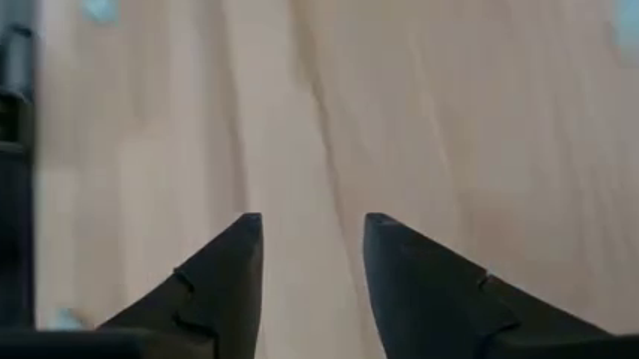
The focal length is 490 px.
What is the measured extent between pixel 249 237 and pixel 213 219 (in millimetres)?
156

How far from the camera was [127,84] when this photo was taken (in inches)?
11.19

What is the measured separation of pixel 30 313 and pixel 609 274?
327mm

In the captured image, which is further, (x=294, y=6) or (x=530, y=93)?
(x=294, y=6)

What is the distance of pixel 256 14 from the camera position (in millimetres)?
240

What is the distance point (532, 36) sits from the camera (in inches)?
6.97

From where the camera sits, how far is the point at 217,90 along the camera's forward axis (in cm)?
24.7

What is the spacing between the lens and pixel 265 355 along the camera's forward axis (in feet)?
0.715

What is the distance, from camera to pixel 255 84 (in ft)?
0.775

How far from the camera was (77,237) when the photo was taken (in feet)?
0.966

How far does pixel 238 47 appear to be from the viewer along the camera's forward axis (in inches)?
9.58

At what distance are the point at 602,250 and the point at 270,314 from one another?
0.425 ft

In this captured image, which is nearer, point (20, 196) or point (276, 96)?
point (276, 96)

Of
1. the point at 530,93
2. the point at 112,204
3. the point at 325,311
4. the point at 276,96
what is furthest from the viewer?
the point at 112,204

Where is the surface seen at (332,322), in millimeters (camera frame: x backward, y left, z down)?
(-204, -5, 58)

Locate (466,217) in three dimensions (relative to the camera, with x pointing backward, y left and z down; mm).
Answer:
(-183, -52, 13)

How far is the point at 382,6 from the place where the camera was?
0.206 m

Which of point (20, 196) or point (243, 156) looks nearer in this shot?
point (243, 156)

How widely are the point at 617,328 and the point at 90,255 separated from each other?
0.262 m

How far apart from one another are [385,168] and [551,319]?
0.135 metres

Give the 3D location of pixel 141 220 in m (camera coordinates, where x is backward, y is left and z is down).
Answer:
(-0.266, 0.101, 0.023)

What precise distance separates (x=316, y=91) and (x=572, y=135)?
0.331ft

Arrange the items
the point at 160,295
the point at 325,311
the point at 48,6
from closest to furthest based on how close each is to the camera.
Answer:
the point at 160,295
the point at 325,311
the point at 48,6
